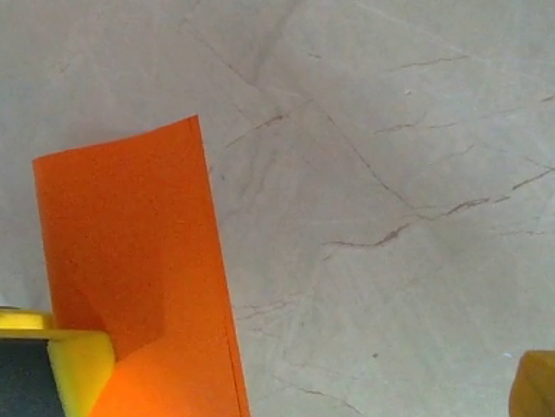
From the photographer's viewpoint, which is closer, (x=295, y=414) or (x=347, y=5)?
(x=347, y=5)

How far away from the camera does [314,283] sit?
0.189 meters

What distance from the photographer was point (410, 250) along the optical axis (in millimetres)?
169

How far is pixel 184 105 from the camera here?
21.5 centimetres

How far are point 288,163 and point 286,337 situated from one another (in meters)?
0.059

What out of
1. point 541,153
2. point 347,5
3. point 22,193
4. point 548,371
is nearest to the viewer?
point 548,371

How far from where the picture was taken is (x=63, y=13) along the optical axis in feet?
0.833

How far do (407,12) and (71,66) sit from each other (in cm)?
16.2

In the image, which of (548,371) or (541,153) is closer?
(548,371)

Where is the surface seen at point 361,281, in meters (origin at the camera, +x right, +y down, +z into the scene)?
(0.025, 0.022, 0.179)

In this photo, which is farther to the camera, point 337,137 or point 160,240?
point 160,240

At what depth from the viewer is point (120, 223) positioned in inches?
9.31

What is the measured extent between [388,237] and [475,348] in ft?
0.123

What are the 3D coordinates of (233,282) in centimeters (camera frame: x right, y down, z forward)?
(-1.6, 2.7, 20.8)

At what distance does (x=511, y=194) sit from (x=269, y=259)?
0.265 feet

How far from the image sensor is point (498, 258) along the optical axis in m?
0.156

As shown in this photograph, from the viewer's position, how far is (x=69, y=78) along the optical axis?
255mm

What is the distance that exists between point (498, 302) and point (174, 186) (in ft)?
0.400

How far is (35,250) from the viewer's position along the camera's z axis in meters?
0.282

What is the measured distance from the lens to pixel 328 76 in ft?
0.586

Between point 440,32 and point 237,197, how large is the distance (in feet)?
0.286

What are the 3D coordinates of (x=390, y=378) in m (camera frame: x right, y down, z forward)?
(0.033, 0.051, 0.176)

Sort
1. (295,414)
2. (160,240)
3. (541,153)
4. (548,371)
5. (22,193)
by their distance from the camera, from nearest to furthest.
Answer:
(548,371)
(541,153)
(295,414)
(160,240)
(22,193)
